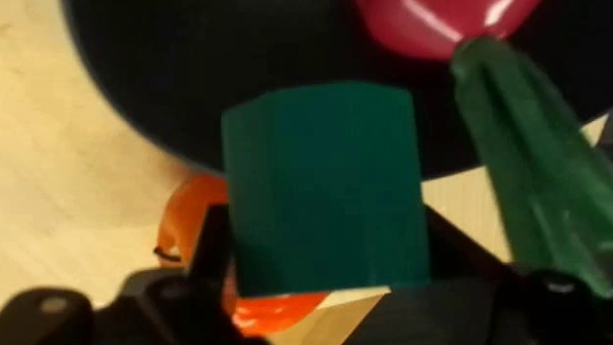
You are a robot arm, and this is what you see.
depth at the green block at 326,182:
0.142 m
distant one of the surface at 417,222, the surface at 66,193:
The surface at 66,193
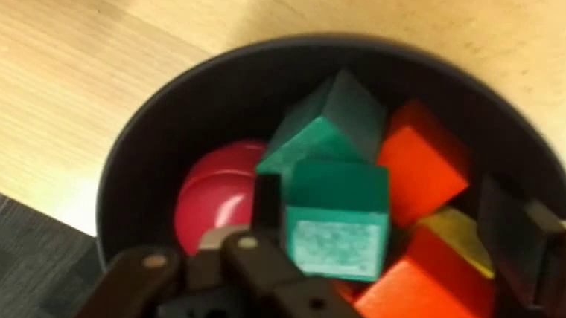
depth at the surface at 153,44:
0.249 m
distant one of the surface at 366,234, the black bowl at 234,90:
The black bowl at 234,90
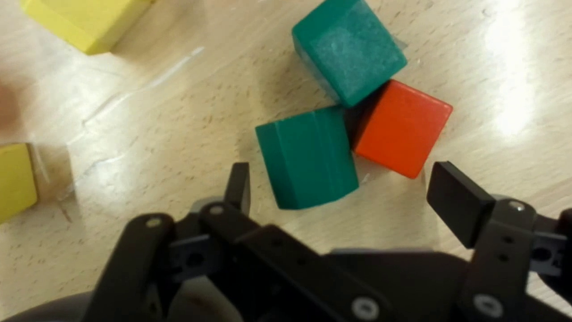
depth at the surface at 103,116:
0.187 m
